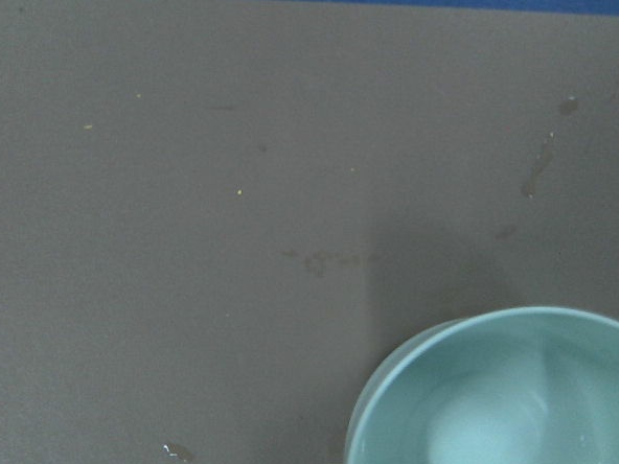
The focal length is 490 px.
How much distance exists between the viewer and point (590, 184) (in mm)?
177

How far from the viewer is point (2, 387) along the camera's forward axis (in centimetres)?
16.9

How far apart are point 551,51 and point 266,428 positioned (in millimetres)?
170

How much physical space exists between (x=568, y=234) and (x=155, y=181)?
150 millimetres

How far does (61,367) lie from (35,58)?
0.350 ft

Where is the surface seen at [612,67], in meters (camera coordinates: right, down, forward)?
(0.110, -0.060, 0.176)

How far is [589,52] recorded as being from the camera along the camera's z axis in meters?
0.175

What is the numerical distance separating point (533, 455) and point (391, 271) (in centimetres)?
8.5

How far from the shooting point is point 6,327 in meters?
0.168

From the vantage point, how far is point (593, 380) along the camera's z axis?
0.172 meters

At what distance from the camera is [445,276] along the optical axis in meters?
0.176

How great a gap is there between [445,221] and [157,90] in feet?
0.365

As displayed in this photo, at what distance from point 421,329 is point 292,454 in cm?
6.5

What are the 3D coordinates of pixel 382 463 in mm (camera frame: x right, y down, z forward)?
(26, 82, 172)

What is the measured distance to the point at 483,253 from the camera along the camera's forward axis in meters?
0.176

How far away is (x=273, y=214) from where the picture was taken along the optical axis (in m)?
0.171

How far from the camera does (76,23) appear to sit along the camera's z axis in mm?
165

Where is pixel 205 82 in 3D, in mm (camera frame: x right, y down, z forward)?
(-36, -52, 168)
